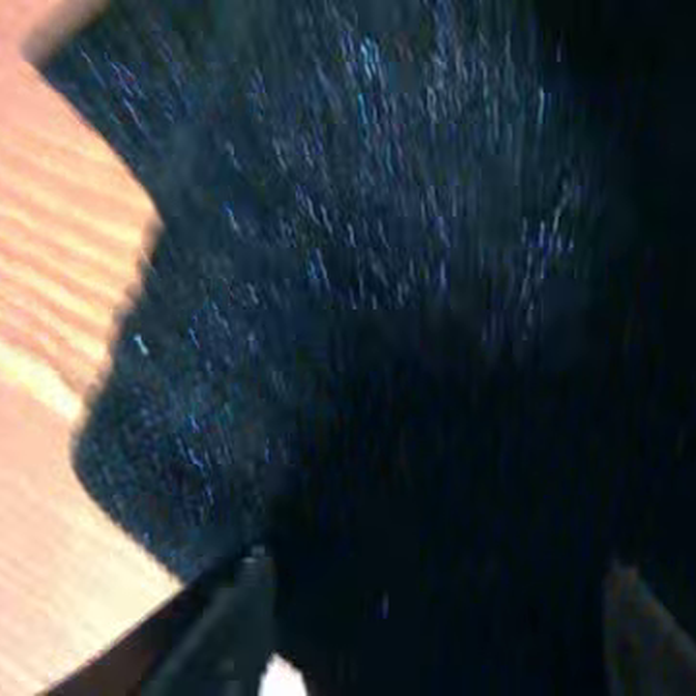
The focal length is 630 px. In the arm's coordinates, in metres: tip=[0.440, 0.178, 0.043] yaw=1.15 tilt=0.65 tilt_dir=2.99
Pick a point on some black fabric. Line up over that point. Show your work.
Black fabric: pixel (439, 290)
Going straight down, the gripper lands at: (462, 531)
Error right in the image ≈ -0.005 m
Error up in the image ≈ 0.056 m
Image right, in the arm's axes = (cos(yaw), sin(yaw)) = (cos(1.15), sin(1.15)) = (0.408, 0.913)
Image up, in the arm's axes = (-sin(yaw), cos(yaw)) = (-0.913, 0.408)
Move = error right · image right + error up · image up = -0.005 · (0.408, 0.913) + 0.056 · (-0.913, 0.408) = (-0.053, 0.018) m
Target = tip + move = (0.440, 0.178) + (-0.053, 0.018) = (0.387, 0.196) m
Length of the move = √((-0.053)² + 0.018²) = 0.056 m
Lined up already (within 0.02 m)? 0.056 ≥ 0.02, so no
